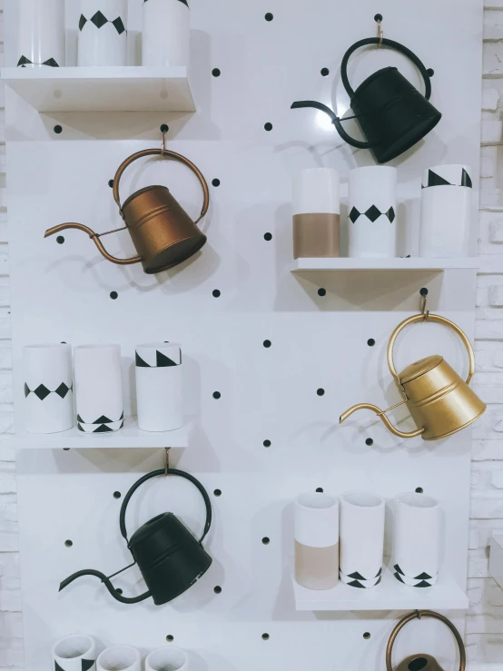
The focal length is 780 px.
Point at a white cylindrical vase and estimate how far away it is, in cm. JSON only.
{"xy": [316, 540], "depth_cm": 120.7}
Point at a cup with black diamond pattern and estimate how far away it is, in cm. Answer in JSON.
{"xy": [372, 212], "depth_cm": 116.3}
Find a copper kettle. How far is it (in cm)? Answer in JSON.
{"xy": [152, 221], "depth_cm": 116.6}
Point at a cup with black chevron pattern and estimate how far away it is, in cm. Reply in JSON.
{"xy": [446, 212], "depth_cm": 115.0}
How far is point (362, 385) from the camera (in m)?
1.294
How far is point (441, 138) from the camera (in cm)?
126.3
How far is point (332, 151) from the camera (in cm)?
126.3
